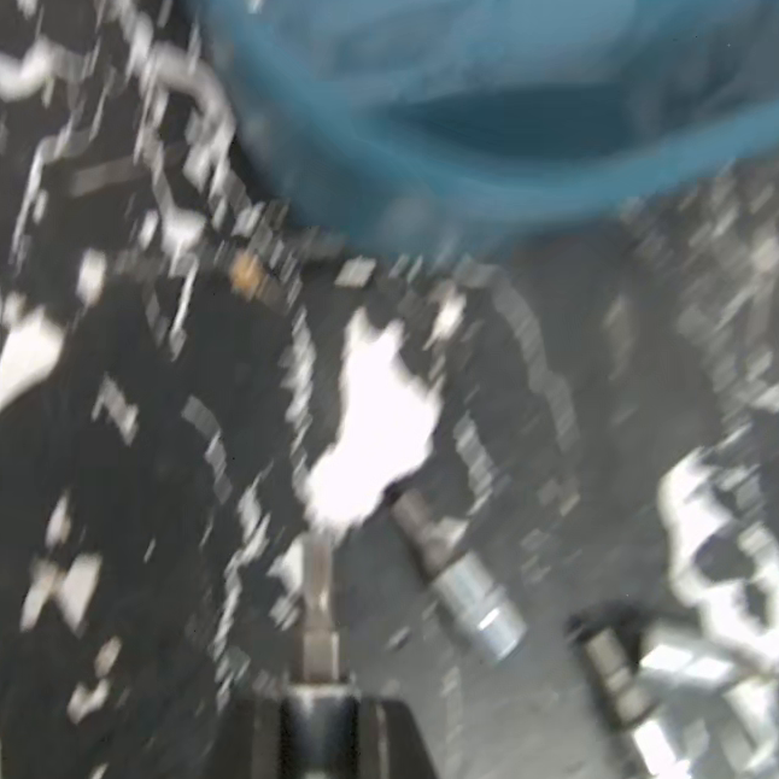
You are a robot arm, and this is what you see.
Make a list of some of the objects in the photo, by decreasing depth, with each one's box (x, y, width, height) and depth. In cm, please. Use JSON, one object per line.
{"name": "small metal connector", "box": [390, 488, 135, 174], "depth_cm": 16.5}
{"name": "small metal connector", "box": [638, 621, 111, 70], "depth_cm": 16.4}

